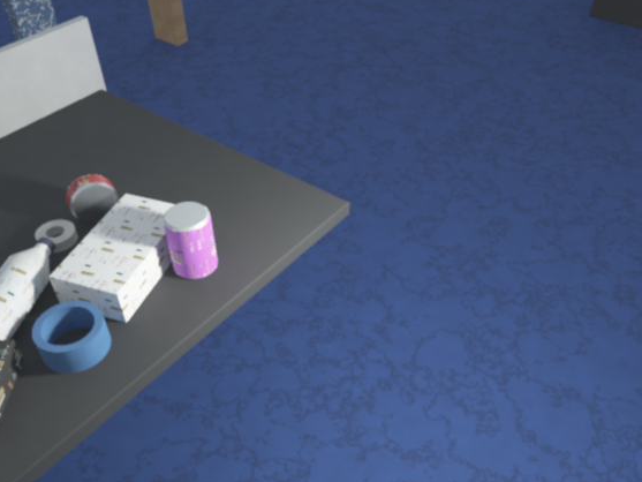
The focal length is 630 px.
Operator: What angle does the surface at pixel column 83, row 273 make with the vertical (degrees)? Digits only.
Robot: 90
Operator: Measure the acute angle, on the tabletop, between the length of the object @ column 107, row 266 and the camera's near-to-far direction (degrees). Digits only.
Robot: 19
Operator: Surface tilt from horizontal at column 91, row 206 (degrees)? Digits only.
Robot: 90
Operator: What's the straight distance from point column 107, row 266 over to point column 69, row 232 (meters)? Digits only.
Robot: 0.180
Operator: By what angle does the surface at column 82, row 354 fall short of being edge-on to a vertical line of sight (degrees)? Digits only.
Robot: 0
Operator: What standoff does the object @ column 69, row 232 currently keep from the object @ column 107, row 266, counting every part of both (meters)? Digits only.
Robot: 0.066
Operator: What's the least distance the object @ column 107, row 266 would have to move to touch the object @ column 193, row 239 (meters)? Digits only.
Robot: 0.006
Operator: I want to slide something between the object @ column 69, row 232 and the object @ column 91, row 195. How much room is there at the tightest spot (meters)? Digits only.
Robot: 0.012
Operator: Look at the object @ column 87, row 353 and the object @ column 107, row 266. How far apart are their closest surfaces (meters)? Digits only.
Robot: 0.016
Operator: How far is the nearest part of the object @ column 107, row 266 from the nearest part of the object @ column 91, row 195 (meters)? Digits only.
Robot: 0.029
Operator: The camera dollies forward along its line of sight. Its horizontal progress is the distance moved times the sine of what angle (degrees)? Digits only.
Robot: 49
